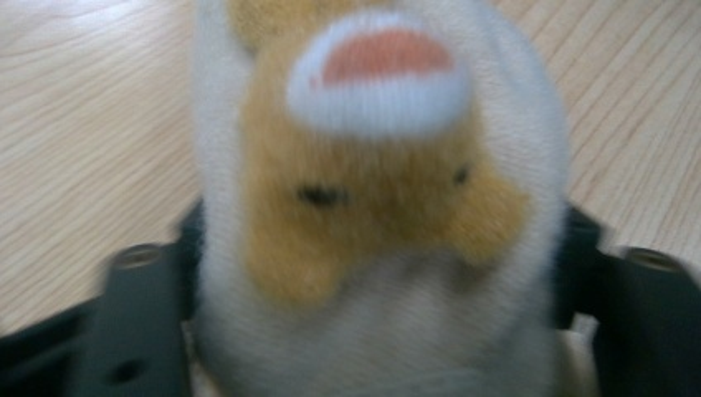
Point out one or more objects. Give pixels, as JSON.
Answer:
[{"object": "sock", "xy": [376, 215]}]

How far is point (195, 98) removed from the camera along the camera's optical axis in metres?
0.118

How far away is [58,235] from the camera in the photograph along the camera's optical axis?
10.6 centimetres

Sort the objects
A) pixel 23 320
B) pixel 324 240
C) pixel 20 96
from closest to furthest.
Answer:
pixel 324 240 < pixel 23 320 < pixel 20 96

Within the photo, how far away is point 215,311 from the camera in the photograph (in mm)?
72

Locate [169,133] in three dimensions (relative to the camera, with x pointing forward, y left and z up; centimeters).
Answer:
(11.6, 5.9, 2.1)

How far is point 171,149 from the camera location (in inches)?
4.51

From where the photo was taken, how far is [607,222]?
0.108 meters

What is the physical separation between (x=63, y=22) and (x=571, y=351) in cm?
19.0

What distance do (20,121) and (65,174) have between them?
2.6 centimetres

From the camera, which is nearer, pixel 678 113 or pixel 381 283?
pixel 381 283

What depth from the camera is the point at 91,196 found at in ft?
0.359

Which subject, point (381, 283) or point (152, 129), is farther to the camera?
point (152, 129)

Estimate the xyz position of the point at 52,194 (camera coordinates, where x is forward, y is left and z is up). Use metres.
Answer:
(0.109, 0.092, 0.001)

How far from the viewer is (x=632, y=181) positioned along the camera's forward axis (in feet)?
0.370

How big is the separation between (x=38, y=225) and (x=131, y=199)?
0.090 ft

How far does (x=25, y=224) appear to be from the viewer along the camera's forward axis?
0.106 meters

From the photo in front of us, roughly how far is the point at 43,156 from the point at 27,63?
1.48 inches
